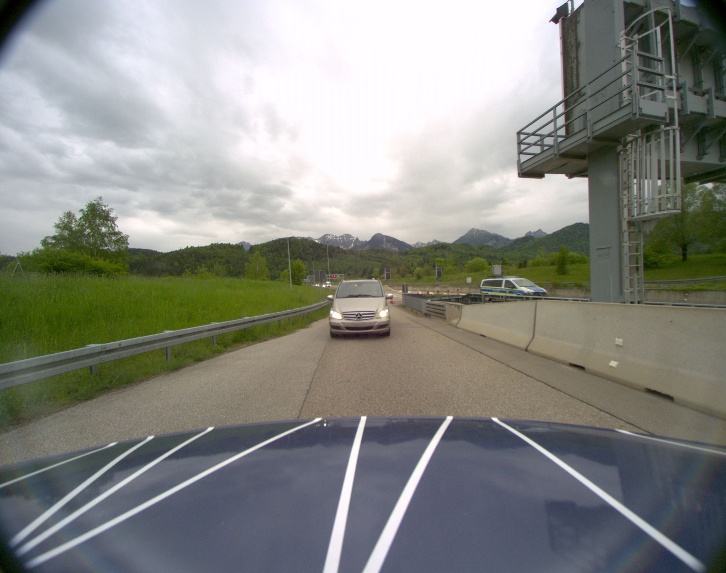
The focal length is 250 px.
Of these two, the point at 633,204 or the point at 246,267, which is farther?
the point at 246,267

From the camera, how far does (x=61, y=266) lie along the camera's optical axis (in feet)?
49.0

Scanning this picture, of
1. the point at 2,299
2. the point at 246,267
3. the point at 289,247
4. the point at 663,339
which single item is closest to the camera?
the point at 663,339

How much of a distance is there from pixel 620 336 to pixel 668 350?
0.60 m

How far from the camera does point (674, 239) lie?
1381 inches

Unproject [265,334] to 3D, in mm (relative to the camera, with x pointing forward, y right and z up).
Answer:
(9019, -3480, -1604)

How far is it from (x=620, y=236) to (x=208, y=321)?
12.5m

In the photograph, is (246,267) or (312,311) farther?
(246,267)

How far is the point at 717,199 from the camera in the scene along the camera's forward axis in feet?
100

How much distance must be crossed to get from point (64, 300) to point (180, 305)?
3037 millimetres

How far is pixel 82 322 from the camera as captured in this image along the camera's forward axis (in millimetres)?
6593

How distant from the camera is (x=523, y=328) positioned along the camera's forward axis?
594 centimetres

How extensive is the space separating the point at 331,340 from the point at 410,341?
2.39 metres

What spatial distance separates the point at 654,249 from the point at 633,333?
53262 millimetres

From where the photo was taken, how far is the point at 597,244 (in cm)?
664

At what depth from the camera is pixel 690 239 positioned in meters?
33.8

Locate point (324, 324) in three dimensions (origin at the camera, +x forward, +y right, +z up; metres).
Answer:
(12.43, -1.97, -1.72)

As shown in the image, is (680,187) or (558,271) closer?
(680,187)

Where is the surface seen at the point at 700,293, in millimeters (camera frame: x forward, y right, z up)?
(14345, 18902, -213)

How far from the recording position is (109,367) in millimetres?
4134

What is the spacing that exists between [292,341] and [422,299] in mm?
9304

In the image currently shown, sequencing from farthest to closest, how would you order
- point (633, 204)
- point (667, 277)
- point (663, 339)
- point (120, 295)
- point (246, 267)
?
point (246, 267)
point (667, 277)
point (120, 295)
point (633, 204)
point (663, 339)

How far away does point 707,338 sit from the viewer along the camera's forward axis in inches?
115
